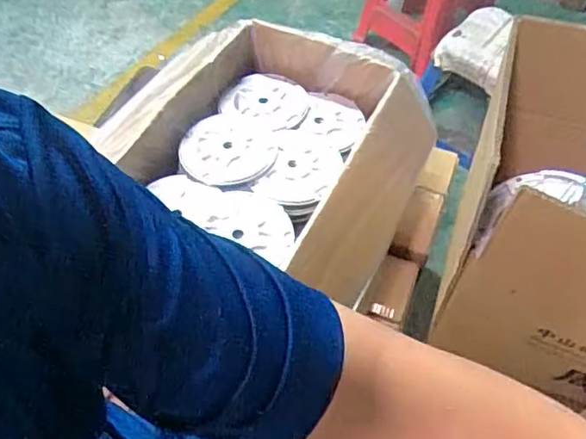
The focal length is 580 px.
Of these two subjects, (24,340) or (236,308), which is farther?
(236,308)

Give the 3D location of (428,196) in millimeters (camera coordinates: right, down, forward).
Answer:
(226, -38, 984)

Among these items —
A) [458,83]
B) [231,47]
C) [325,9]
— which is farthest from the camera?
[325,9]

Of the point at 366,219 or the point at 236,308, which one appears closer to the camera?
the point at 236,308

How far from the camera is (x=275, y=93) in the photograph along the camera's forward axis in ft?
2.98

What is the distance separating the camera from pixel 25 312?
21.8 cm

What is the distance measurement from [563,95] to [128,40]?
1691 millimetres

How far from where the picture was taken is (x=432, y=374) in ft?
0.98

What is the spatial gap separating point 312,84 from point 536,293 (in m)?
0.51

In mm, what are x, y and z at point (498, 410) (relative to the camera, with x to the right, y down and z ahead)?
(101, 94, 292)

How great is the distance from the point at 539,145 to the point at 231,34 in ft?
1.54

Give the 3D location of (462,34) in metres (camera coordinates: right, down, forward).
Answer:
(0.471, -0.515, 1.643)

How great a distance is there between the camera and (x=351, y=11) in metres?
2.22

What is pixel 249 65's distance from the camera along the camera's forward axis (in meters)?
0.93

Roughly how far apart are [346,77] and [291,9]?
150.4cm

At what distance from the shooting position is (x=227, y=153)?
0.82m

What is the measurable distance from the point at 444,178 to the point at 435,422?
769 millimetres

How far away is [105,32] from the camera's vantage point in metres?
2.06

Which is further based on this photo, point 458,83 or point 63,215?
point 458,83

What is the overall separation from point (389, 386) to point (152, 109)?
589 millimetres

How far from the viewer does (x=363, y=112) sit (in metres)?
0.92

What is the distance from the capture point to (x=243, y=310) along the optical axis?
0.28m

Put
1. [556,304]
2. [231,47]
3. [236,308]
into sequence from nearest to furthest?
[236,308] < [556,304] < [231,47]
